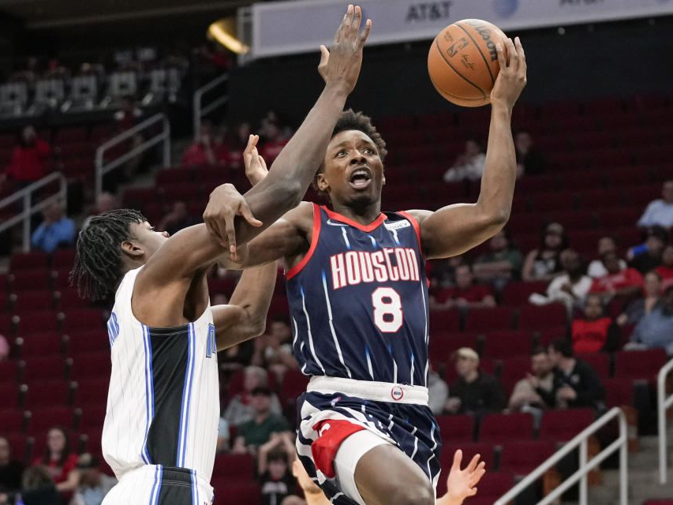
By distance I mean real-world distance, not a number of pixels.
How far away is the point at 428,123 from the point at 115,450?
13.4 m

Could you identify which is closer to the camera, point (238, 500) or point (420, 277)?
point (420, 277)

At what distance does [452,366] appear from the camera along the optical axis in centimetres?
1103

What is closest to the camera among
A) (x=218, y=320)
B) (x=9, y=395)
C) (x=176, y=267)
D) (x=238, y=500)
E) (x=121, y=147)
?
(x=176, y=267)

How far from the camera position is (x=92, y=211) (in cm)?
1706

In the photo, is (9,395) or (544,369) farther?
(9,395)

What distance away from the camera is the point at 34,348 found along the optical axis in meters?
14.0

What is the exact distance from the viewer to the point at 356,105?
17941 mm

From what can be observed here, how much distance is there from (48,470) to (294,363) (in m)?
2.61

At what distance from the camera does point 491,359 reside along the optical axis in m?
11.2

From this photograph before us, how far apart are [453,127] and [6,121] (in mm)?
8368

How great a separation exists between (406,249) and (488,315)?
7.11 meters

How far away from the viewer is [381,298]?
15.5ft

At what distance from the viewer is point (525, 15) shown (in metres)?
16.3

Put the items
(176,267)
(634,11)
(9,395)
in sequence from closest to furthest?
1. (176,267)
2. (9,395)
3. (634,11)

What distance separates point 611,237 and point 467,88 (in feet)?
25.7

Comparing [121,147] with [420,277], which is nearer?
[420,277]

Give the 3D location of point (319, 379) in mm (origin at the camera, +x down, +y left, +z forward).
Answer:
(500, 65, 4769)

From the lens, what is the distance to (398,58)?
1793 cm

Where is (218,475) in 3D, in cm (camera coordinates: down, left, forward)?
(192, 101, 1045)

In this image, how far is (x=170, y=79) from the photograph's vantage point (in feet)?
67.4

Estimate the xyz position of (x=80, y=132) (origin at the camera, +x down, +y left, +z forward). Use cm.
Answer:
(-194, 416, 1968)

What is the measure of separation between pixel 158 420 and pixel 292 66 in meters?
15.0
